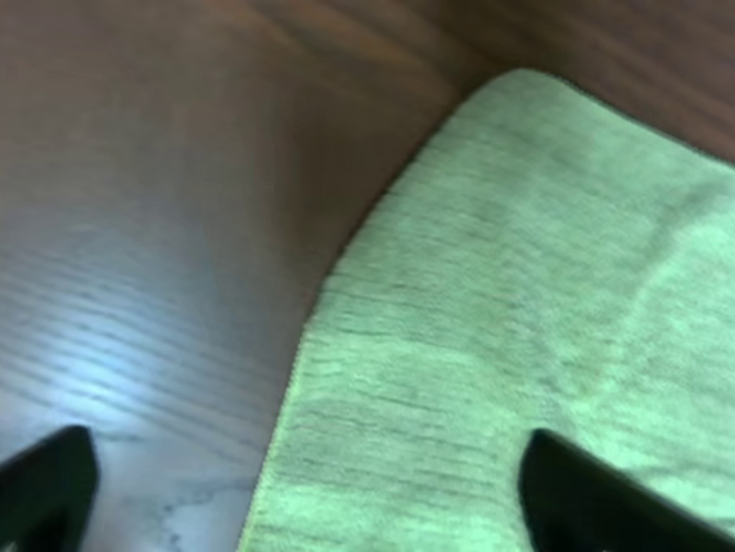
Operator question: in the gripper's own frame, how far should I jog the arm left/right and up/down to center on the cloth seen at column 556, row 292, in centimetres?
11.8 cm right; 3.5 cm down

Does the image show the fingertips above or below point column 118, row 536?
above

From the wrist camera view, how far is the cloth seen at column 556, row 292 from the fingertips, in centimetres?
~18.2 cm

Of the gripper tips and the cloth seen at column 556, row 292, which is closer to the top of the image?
the cloth seen at column 556, row 292

